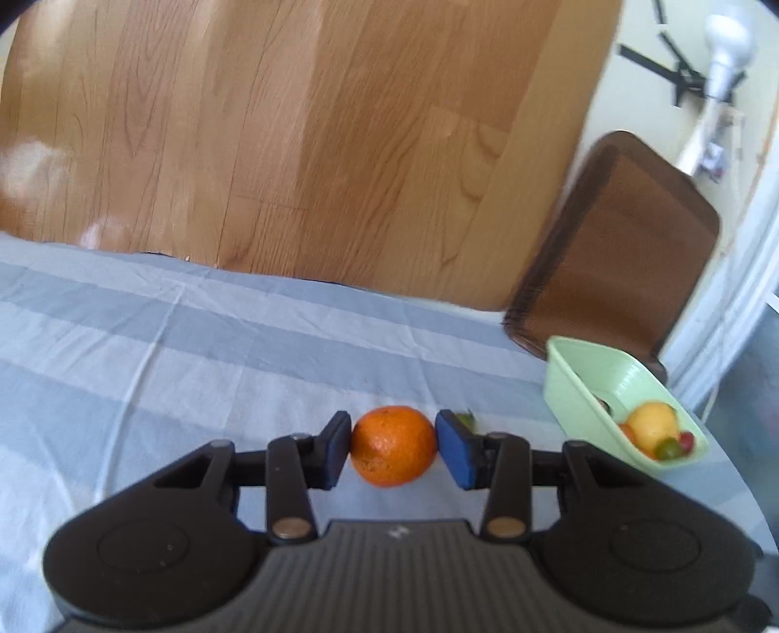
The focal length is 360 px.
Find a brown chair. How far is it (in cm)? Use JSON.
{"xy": [619, 253], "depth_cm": 42.4}
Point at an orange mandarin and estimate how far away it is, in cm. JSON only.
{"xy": [393, 446], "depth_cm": 13.1}
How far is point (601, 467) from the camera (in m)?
0.081
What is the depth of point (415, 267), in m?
0.420
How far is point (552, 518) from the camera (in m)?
0.206
